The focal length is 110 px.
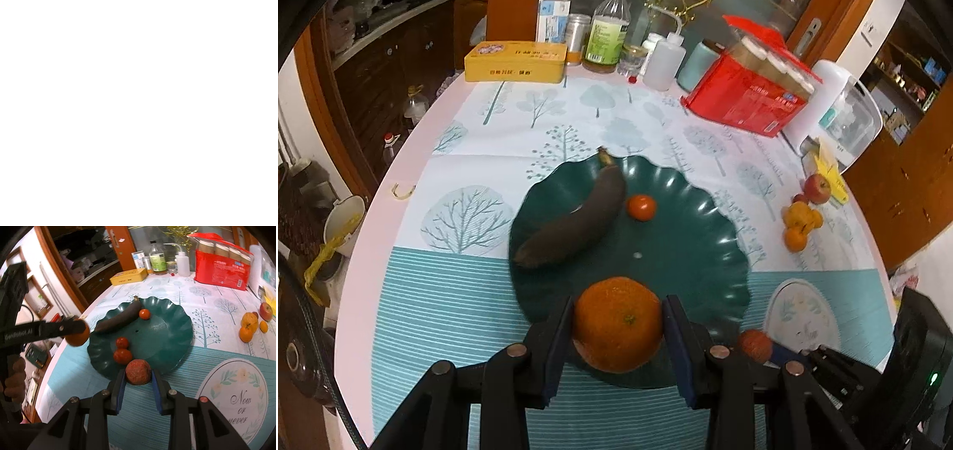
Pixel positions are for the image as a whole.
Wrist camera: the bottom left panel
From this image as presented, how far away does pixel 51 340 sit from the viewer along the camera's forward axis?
1.113 m

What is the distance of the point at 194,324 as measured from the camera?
0.718 feet

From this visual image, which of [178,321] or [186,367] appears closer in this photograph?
[186,367]

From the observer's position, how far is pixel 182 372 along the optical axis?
0.553 feet

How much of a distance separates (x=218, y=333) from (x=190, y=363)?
0.344 feet

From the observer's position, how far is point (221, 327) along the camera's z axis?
0.193 meters

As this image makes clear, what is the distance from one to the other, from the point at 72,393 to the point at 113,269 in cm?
186.4

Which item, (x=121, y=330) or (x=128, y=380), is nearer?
(x=128, y=380)

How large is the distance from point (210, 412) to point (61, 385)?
1.046 feet

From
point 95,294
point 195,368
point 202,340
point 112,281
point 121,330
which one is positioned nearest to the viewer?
point 195,368

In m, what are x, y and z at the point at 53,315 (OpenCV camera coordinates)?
(-1.122, -0.381, 1.007)

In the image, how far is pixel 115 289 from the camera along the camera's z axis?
0.474 metres

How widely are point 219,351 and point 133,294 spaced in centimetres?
34.9

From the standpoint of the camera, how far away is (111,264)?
135.1 cm

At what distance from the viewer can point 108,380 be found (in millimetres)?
197

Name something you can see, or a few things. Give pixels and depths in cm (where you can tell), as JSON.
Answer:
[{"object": "small tomato", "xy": [144, 313], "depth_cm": 24.3}, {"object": "round printed placemat", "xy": [241, 398]}, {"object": "red apple", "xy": [266, 311]}, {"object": "rough reddish-brown fruit", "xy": [138, 372], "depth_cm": 9.9}]

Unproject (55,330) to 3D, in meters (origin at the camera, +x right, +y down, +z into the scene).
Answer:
(-0.095, -0.016, 0.092)

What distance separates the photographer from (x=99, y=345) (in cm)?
23.9
